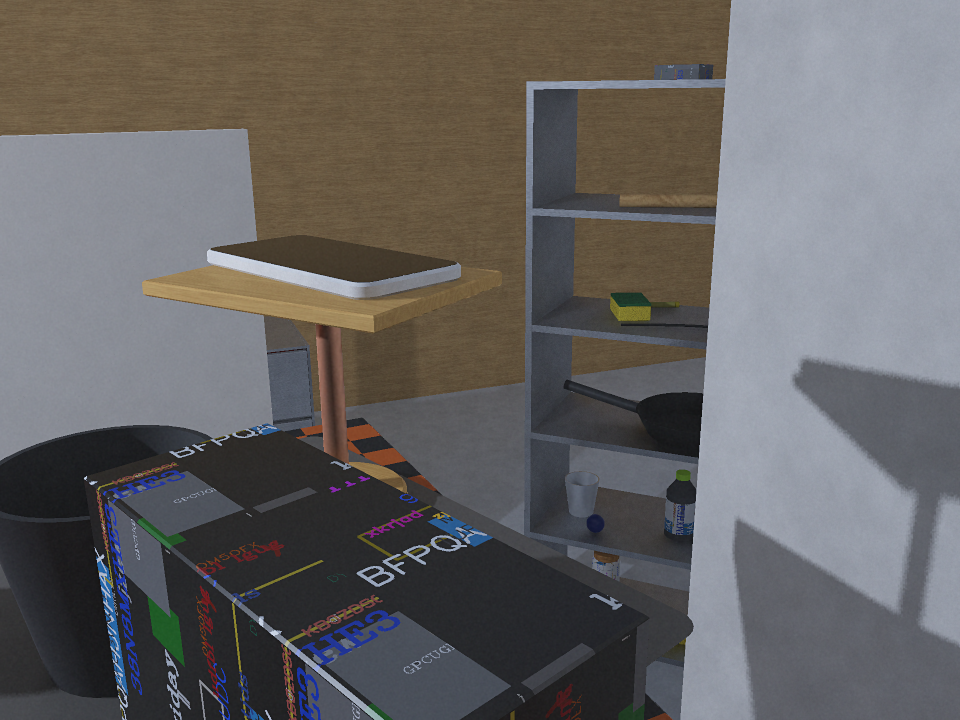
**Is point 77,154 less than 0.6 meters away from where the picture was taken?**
no

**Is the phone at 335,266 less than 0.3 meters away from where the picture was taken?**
no

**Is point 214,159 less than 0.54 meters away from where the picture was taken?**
no

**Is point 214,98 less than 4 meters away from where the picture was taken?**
yes

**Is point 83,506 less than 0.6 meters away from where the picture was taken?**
yes

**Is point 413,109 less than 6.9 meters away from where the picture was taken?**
yes

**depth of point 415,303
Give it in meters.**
about 0.394 meters

